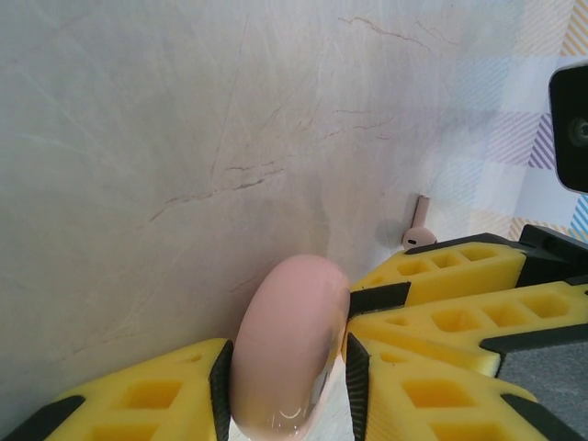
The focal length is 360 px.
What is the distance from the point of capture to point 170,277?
0.078 metres

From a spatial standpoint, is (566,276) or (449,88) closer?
(566,276)

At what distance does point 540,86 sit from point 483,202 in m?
0.227

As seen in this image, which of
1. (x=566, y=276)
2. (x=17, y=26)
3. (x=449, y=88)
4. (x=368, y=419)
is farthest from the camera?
(x=449, y=88)

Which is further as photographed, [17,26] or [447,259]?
[447,259]

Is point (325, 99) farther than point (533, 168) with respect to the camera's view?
No

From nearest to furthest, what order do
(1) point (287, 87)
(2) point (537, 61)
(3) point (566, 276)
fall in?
(1) point (287, 87) < (3) point (566, 276) < (2) point (537, 61)

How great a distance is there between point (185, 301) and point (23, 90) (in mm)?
51

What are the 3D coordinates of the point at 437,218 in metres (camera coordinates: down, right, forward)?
(-0.002, 0.094, 0.228)

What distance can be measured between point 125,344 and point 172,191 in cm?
3.2

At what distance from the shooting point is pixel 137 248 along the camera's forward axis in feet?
0.228

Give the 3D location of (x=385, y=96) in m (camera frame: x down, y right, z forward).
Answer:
(-0.046, 0.036, 0.133)

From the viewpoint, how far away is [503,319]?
97mm

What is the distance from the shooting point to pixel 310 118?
101mm

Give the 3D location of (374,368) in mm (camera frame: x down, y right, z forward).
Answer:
(29, 17, 71)

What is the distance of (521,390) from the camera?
6.3 cm

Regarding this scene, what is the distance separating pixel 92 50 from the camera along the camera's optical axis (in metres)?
0.055

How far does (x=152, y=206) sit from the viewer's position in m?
0.070

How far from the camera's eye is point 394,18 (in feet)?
0.406

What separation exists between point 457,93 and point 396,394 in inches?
7.26

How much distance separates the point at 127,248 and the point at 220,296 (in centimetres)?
3.0

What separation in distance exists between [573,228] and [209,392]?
700 millimetres

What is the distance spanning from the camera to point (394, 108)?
141 mm
